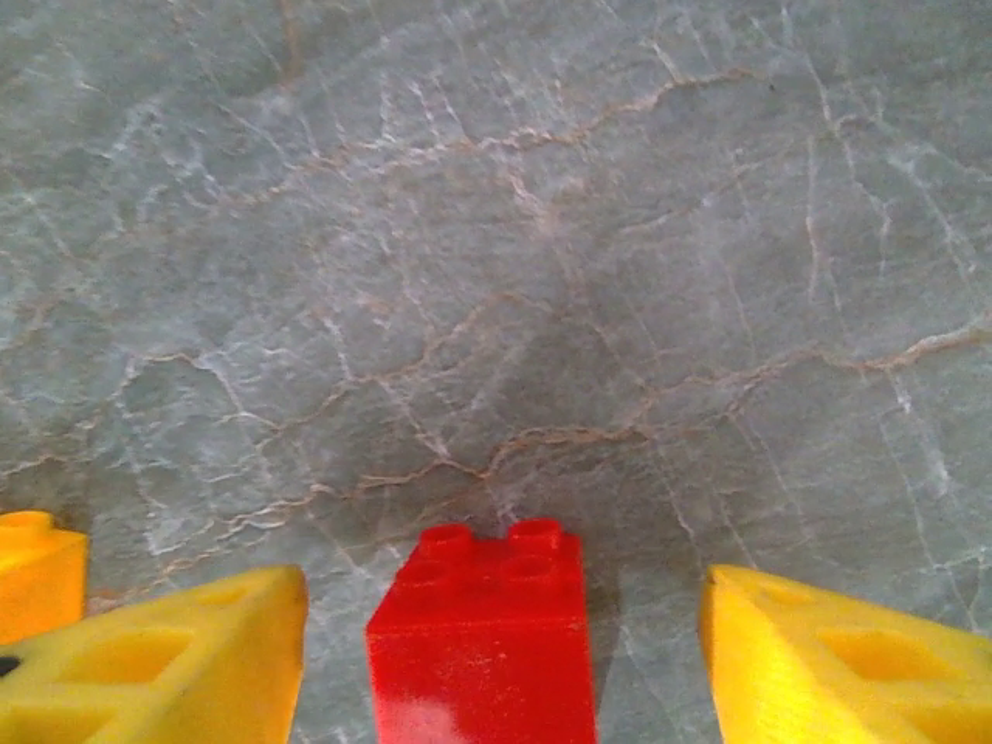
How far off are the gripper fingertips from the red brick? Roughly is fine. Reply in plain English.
Straight-line range from the fingertips to the red brick: 1 cm.
